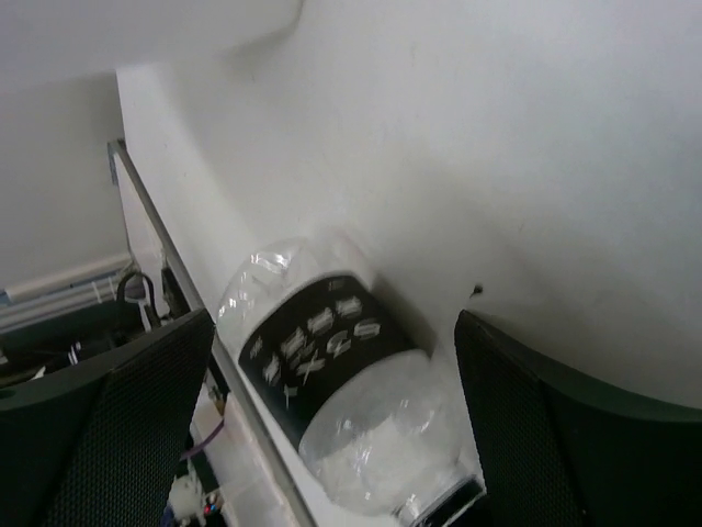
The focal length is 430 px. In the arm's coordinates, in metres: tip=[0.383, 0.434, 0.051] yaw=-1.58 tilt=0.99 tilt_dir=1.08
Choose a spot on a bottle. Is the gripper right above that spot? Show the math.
Bottle: at (341, 384)
Going straight down, the gripper lands at: (334, 317)
Offset right in the picture ≈ 0.017 m
Offset up in the picture ≈ -0.013 m
Picture right, in the arm's axes = (cos(yaw), sin(yaw)) = (cos(-1.58), sin(-1.58)) = (-0.009, -1.000)
Picture up, in the arm's axes = (-sin(yaw), cos(yaw)) = (1.000, -0.009)
Move = offset right × picture right + offset up × picture up = 0.017 × (-0.009, -1.000) + (-0.013) × (1.000, -0.009) = (-0.013, -0.017) m
Goal = tip + move = (0.383, 0.434) + (-0.013, -0.017) = (0.370, 0.417) m
Length of the move = √((-0.013)² + (-0.017)²) = 0.021 m
Lined up (within 0.02 m)? 0.021 ≥ 0.02, so no
